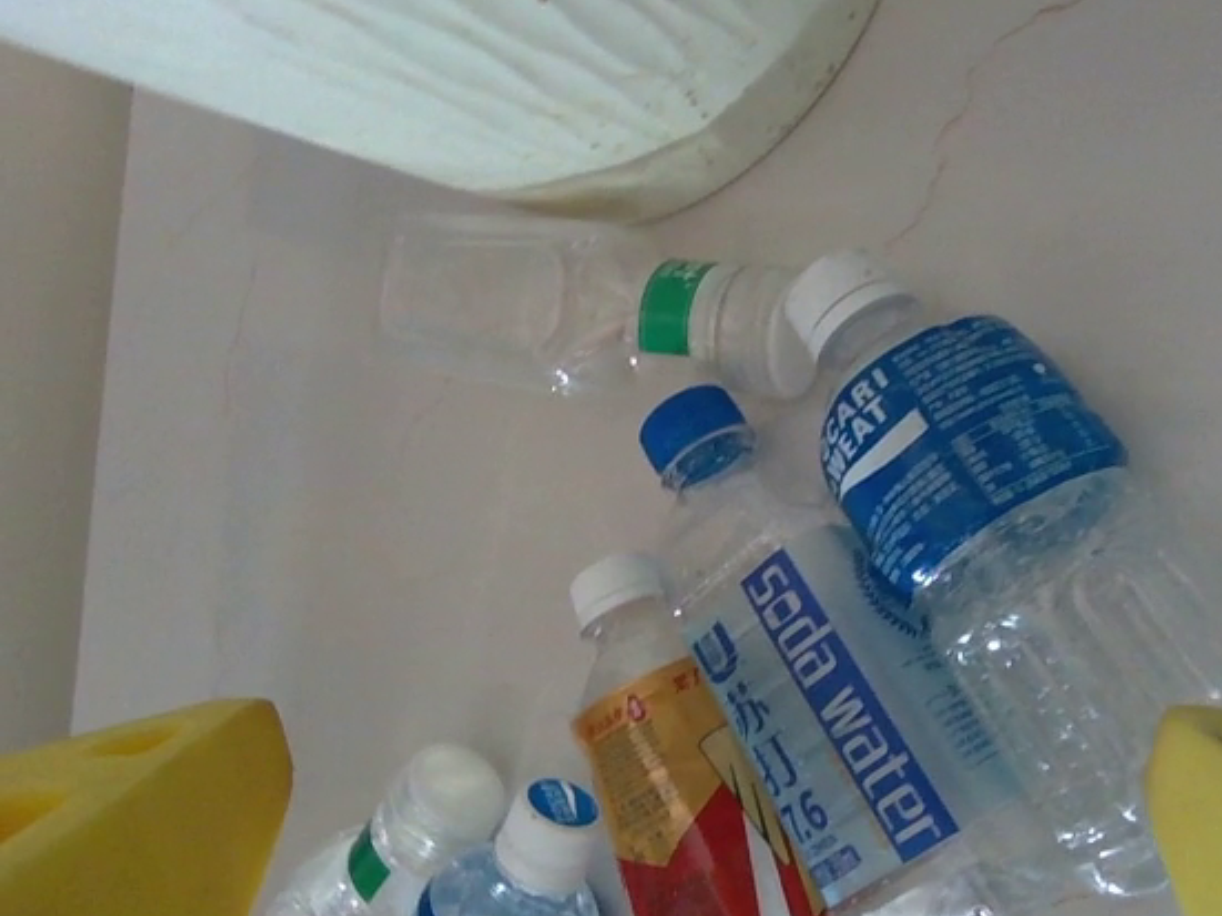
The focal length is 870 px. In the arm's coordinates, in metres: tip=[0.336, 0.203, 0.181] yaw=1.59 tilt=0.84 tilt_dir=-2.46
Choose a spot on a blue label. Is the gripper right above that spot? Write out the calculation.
Blue label: at (985, 491)
Where the gripper would land: (1009, 665)
Gap right in the picture: about -0.002 m
Gap up in the picture: about 0.036 m
Picture right, in the arm's axes = (cos(yaw), sin(yaw)) = (cos(1.59), sin(1.59)) = (-0.019, 1.000)
Picture up, in the arm's axes = (-sin(yaw), cos(yaw)) = (-1.000, -0.019)
Move = gap right * picture right + gap up * picture up = -0.002 * (-0.019, 1.000) + 0.036 * (-1.000, -0.019) = (-0.036, -0.003) m
Goal = tip + move = (0.336, 0.203) + (-0.036, -0.003) = (0.300, 0.200) m
Distance to move = sqrt((-0.036)^2 + (-0.003)^2) = 0.036 m
Lined up (within 0.02 m)? 0.036 >= 0.02, so no
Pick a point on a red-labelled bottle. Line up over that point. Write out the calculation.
Red-labelled bottle: at (666, 815)
Where the gripper would land: (1009, 665)
Gap right in the picture: about -0.092 m
Gap up in the picture: about -0.044 m
Picture right, in the arm's axes = (cos(yaw), sin(yaw)) = (cos(1.59), sin(1.59)) = (-0.019, 1.000)
Picture up, in the arm's axes = (-sin(yaw), cos(yaw)) = (-1.000, -0.019)
Move = gap right * picture right + gap up * picture up = -0.092 * (-0.019, 1.000) + (-0.044) * (-1.000, -0.019) = (0.046, -0.091) m
Goal = tip + move = (0.336, 0.203) + (0.046, -0.091) = (0.382, 0.112) m
Distance to move = sqrt(0.046^2 + (-0.091)^2) = 0.102 m
Lined up already (within 0.02 m)? 0.102 >= 0.02, so no
